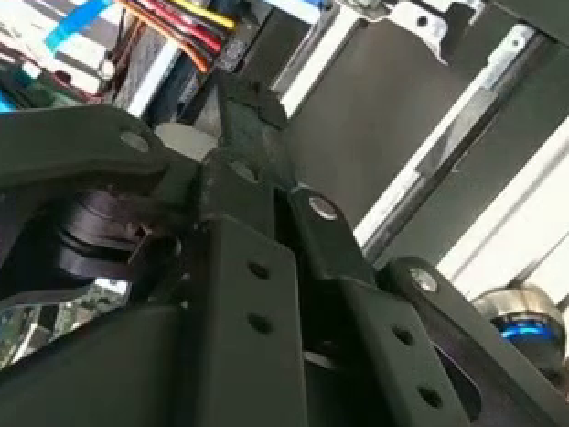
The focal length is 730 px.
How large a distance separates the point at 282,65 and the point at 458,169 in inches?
2.32

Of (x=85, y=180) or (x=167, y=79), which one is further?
(x=167, y=79)

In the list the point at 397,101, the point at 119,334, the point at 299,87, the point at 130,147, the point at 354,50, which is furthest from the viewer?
the point at 354,50

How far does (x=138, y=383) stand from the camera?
76mm

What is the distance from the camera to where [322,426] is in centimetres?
8.6

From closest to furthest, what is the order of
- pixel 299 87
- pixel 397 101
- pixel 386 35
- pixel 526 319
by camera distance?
pixel 299 87 < pixel 397 101 < pixel 386 35 < pixel 526 319

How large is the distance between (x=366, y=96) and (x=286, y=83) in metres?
0.105

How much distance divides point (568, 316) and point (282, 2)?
0.381m

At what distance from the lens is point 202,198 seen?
112 mm

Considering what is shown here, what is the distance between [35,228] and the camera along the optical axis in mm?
105

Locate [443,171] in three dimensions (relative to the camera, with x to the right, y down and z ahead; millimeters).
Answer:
(46, -13, 219)

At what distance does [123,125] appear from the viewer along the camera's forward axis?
0.114 m

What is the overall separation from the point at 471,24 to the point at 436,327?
0.111 meters

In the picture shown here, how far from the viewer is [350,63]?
0.350m

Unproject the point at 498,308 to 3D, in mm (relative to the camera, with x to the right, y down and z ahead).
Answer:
(131, 58, 477)

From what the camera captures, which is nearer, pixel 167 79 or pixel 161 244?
pixel 161 244

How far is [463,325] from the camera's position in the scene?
11.5cm

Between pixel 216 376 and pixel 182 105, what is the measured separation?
156 mm

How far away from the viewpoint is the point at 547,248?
1.550 feet

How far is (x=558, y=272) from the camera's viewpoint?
1.590 feet

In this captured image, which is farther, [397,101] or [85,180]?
[397,101]

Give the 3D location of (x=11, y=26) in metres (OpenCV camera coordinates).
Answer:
(-0.133, -0.091, 0.337)

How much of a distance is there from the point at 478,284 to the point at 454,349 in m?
0.382
